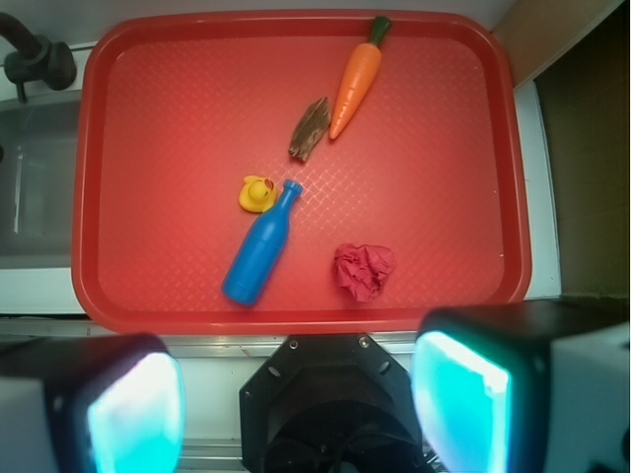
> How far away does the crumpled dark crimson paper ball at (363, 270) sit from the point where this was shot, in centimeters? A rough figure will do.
It's 25 centimeters away.
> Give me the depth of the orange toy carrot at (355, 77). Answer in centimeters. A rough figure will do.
29 centimeters or so.
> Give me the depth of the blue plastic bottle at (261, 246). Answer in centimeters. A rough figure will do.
About 27 centimeters from the camera.
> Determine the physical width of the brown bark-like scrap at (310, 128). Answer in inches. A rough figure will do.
It's about 1 inch across.
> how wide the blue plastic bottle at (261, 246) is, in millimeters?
Around 31 millimeters, I'd say.
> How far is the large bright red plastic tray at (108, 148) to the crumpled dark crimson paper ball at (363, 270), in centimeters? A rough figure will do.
~26 centimeters
